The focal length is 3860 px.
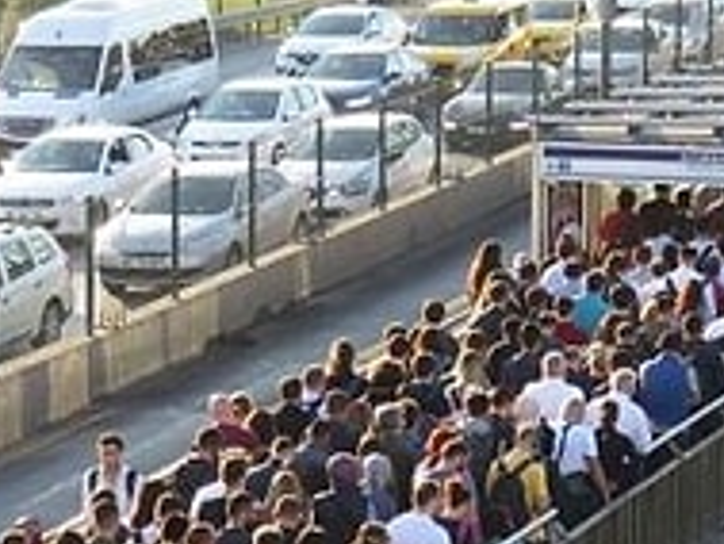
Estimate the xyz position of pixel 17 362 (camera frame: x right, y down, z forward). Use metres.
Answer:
(-2.90, 0.76, 32.48)

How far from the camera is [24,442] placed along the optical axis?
103ft

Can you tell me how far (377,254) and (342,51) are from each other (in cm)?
1431

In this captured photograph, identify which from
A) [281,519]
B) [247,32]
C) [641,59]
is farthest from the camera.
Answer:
[247,32]

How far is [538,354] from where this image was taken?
2514cm

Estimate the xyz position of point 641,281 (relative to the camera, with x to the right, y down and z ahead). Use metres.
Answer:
(2.07, 0.07, 28.68)

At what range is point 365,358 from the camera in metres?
33.7

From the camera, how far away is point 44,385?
3210cm

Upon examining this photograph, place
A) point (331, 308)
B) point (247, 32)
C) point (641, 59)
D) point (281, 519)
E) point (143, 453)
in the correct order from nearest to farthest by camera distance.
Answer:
point (281, 519)
point (143, 453)
point (331, 308)
point (641, 59)
point (247, 32)

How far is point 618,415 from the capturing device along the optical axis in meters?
23.8

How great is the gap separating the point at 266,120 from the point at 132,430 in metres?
15.8

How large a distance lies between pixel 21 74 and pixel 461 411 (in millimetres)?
28001

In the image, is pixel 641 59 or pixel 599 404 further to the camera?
pixel 641 59

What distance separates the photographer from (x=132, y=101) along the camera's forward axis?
5137 cm

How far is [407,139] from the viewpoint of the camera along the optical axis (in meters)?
43.8

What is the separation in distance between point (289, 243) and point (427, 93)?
284 inches

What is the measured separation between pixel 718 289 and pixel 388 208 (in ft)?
43.2

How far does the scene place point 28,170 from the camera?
142 ft

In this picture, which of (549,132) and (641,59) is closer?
(549,132)

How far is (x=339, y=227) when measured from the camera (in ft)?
132

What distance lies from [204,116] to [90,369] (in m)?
14.9

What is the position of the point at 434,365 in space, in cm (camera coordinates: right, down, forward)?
(47, 60, 2475)
